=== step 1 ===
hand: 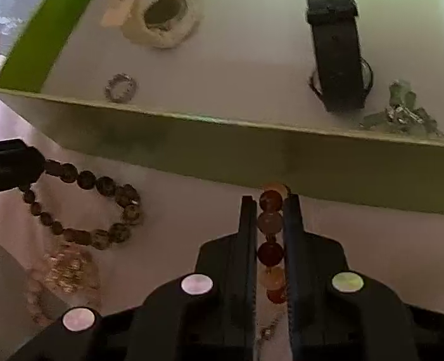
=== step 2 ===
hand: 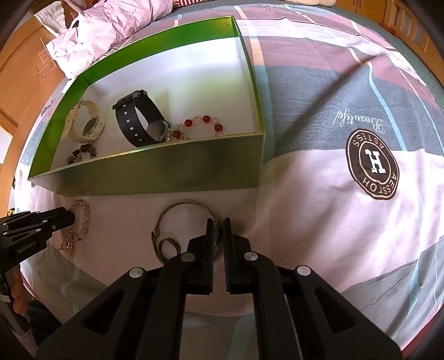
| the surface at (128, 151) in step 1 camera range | 0.199 m |
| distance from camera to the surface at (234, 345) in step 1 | 0.073 m |
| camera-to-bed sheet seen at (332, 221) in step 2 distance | 0.115 m |
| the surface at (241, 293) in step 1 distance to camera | 0.084 m |
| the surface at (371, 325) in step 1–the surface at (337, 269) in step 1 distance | 0.023 m |
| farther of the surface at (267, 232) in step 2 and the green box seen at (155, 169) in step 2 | The surface at (267, 232) in step 2 |
